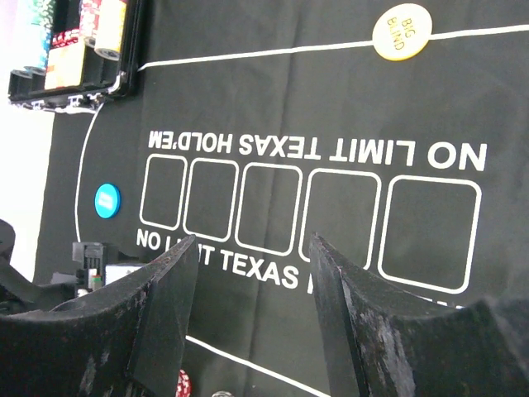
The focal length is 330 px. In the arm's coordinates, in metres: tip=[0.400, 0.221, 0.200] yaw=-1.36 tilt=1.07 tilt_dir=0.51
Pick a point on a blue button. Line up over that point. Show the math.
Blue button: at (107, 202)
Spot straight below the gripper: (352, 239)
Offset right in the picture: about -0.349 m
Offset up in the picture: about 0.056 m
Picture right, in the arm's axes = (cos(yaw), sin(yaw)) = (cos(-1.36), sin(-1.36)) = (0.209, -0.978)
Picture up, in the arm's axes = (-sin(yaw), cos(yaw)) = (0.978, 0.209)
Move = offset right * picture right + offset up * picture up = -0.349 * (0.209, -0.978) + 0.056 * (0.978, 0.209) = (-0.018, 0.353) m
Goal = tip + move = (0.400, 0.221) + (-0.018, 0.353) = (0.382, 0.574) m
Length of the move = sqrt((-0.018)^2 + 0.353^2) = 0.353 m
Lined up to begin with (within 0.02 m)? 0.353 >= 0.02, so no
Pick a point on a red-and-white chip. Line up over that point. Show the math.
Red-and-white chip: at (184, 385)
Spot straight below the gripper: (352, 239)
Offset right in the picture: about -0.205 m
Offset up in the picture: about -0.170 m
Picture right, in the arm's axes = (cos(yaw), sin(yaw)) = (cos(-1.36), sin(-1.36)) = (0.209, -0.978)
Picture up, in the arm's axes = (-sin(yaw), cos(yaw)) = (0.978, 0.209)
Move = offset right * picture right + offset up * picture up = -0.205 * (0.209, -0.978) + (-0.170) * (0.978, 0.209) = (-0.209, 0.165) m
Goal = tip + move = (0.400, 0.221) + (-0.209, 0.165) = (0.191, 0.386) m
Length of the move = sqrt((-0.209)^2 + 0.165^2) = 0.266 m
Lined up to begin with (within 0.02 m)? 0.266 >= 0.02, so no
